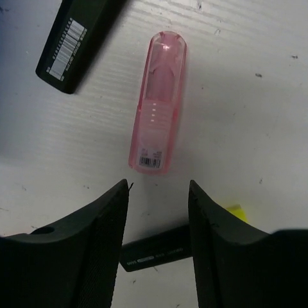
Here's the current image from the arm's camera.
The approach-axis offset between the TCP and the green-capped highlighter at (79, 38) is 1.9 in.
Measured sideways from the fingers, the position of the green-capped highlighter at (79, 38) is 1.6 in to the left.
